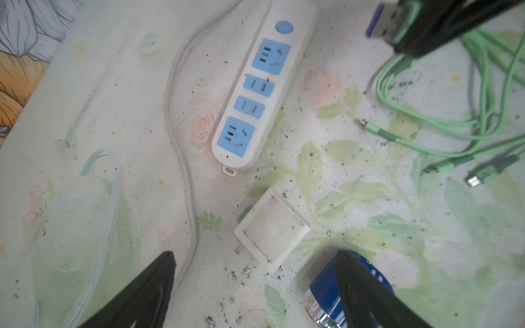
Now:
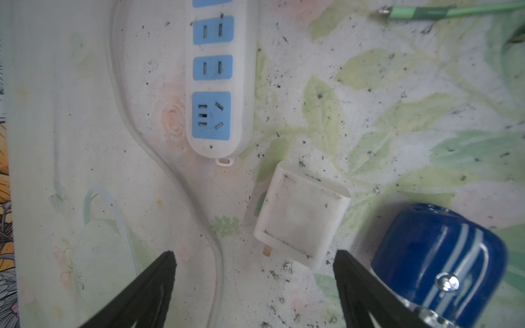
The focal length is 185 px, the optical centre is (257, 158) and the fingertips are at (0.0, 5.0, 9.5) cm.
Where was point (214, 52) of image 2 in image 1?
[254, 98]
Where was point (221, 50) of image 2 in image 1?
[259, 99]
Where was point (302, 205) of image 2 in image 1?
[277, 221]
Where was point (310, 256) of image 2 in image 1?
[270, 261]
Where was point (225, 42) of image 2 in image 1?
[264, 96]
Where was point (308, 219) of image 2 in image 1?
[278, 233]
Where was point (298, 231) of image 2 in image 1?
[268, 240]
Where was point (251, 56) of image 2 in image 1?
[276, 110]
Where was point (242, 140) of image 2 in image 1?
[250, 161]
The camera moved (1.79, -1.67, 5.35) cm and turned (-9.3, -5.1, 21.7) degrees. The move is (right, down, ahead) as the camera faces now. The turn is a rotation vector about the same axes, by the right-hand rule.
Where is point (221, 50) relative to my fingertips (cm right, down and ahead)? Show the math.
In image 1: (259, 99)
Lens distortion: small, but non-square pixels can throw off triangulation
Depth ≈ 14.2 cm
Right of the camera ≈ -2.7 cm
Down from the camera ≈ -7.8 cm
Offset = (right, down, depth) - fingertips = (-2.7, -7.8, 14.2) - (0.0, 5.0, 9.5) = (-2.7, -12.8, 4.7) cm
Between the fingers? no
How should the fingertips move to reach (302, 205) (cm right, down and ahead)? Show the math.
In image 1: (277, 221)
Lens distortion: small
Without the rotation = (277, 221) rotated by (9.3, 5.1, -21.7) degrees = (309, 176)
Shift in y = 176 - 205 = -29 px
Pixels from centre = 176 - 158 = 18 px
Depth = (focal length × move down - pixels from centre × move ahead) / shift = (185 × (-1.67) - 18 × 5.35) / (-29) = (-308.95 - 96.3) / (-29) = -405.25 / (-29) = 14.0 cm
Right of the camera ≈ 3.4 cm
Down from the camera ≈ 3.3 cm
Offset = (right, down, depth) - fingertips = (3.4, 3.3, 14.0) - (0.0, 5.0, 9.5) = (3.4, -1.7, 4.5) cm
Between the fingers? no
